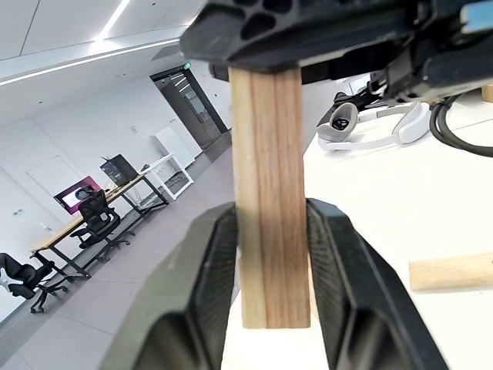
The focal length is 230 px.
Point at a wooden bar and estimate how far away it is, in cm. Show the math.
Location: (267, 129)
Edges: (265, 74), (275, 327)
Size in pixels = √((275 − 265)² + (327 − 74)²) = 253 px
Actual size ≈ 10.1 cm
Depth = focal length × actual size ÷ size in pixels = 230 × 10.1 ÷ 253 = 9.2 cm
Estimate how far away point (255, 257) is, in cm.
9.5
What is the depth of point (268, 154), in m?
0.089
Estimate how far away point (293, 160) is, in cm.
8.9
